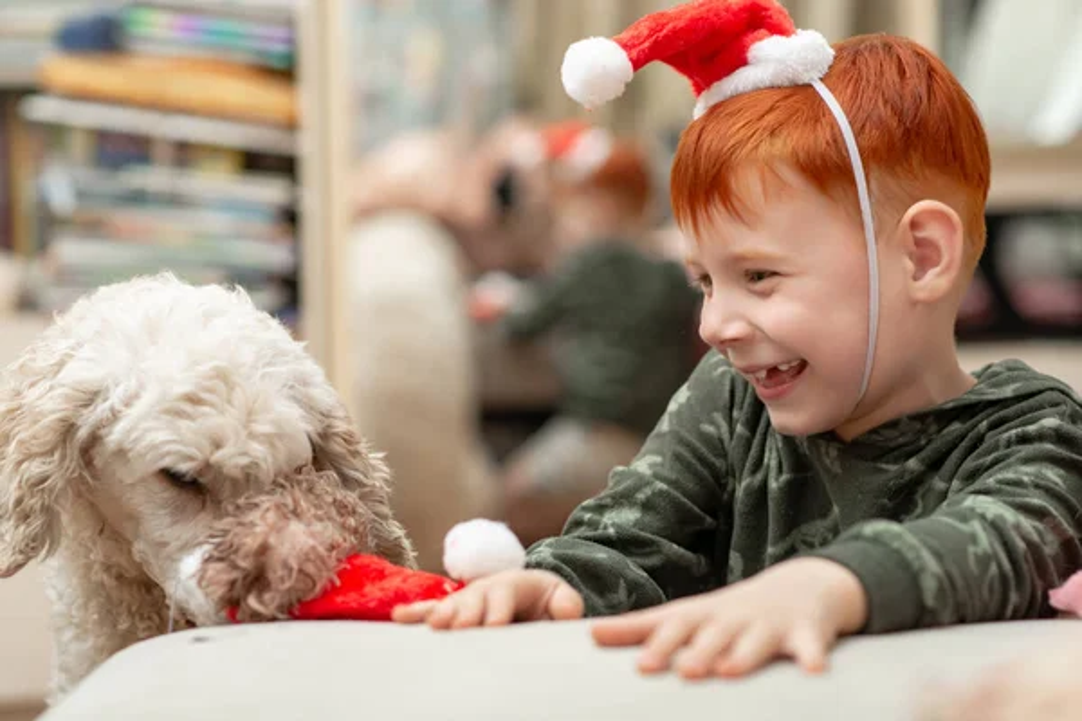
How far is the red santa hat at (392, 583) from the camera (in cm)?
109.4
